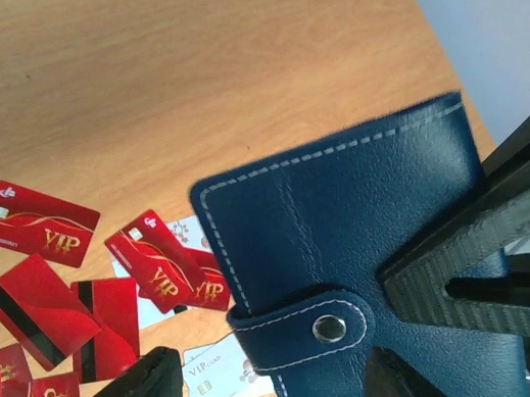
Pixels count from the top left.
**State the gripper-frame displacement from the fingertips to the wallet at (304, 224).**
Right: 0.8 centimetres, up: 2.6 centimetres and forward: 2.8 centimetres

**For alignment with the red VIP card at (30, 298), what lateral step should the arm take?**
Left: 20.2 centimetres

**how far till the fingertips are even with the red VIP card at (30, 298)**
About 19.5 centimetres

**Give the horizontal offset in the image from the fingertips to the red credit card at (25, 220).**
Left: 21.3 centimetres

**What distance along the pointing axis separates the jaws from the red credit card at (25, 220)?**
About 23.1 centimetres

